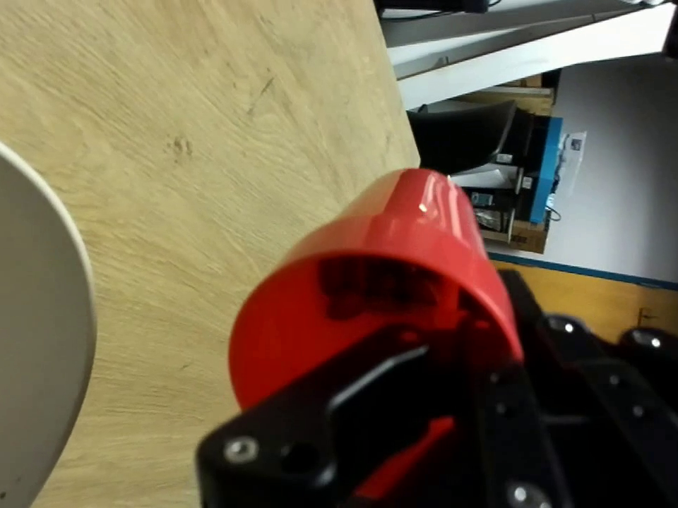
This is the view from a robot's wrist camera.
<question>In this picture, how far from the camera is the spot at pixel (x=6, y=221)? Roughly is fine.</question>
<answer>0.17 m.</answer>
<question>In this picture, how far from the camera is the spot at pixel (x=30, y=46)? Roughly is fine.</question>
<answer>0.22 m.</answer>
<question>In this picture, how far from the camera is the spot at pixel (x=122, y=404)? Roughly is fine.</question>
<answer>0.29 m.</answer>
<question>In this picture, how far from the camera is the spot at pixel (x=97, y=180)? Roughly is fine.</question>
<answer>0.26 m.</answer>
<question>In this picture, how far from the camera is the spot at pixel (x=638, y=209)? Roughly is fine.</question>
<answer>3.65 m.</answer>
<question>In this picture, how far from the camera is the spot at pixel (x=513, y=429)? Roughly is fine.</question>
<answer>0.08 m.</answer>
